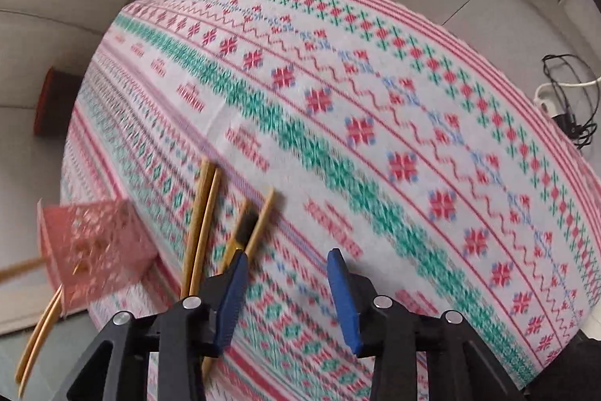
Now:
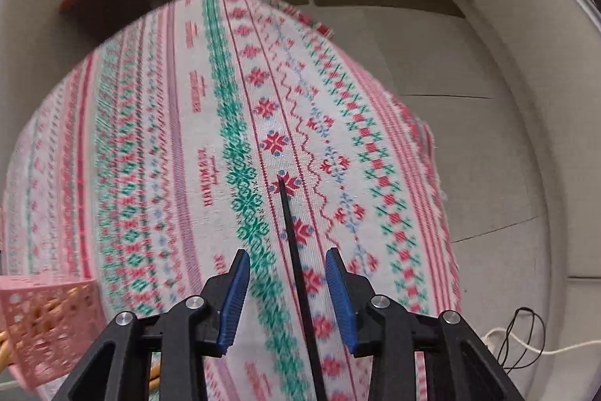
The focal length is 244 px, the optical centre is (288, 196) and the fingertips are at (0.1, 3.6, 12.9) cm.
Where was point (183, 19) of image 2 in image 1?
[128, 47]
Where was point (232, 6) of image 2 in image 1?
[155, 17]
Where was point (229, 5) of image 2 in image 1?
[152, 18]
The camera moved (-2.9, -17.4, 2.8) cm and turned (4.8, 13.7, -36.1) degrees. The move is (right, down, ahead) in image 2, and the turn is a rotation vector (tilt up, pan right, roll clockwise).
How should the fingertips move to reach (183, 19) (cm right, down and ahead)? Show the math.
In image 1: (128, 47)
Lens distortion: too large to triangulate
Depth by eye ≈ 17.2 cm
Right of the camera ≈ -10.1 cm
Down from the camera ≈ -17.1 cm
Offset = (right, down, depth) - fingertips = (-10.1, -17.1, 17.2) - (0.1, 3.6, 12.9) = (-10.2, -20.7, 4.3) cm
If I closed now, would that point be between the fingertips? no
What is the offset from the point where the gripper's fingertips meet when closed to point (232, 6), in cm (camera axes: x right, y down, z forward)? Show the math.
In image 1: (155, 17)
Lens distortion: too large to triangulate
Depth by eye ≈ 17.2 cm
Right of the camera ≈ -5.2 cm
Down from the camera ≈ -17.8 cm
Offset = (right, down, depth) - fingertips = (-5.2, -17.8, 17.2) - (0.1, 3.6, 12.9) = (-5.3, -21.4, 4.3) cm
If I closed now, would that point be between the fingertips? no
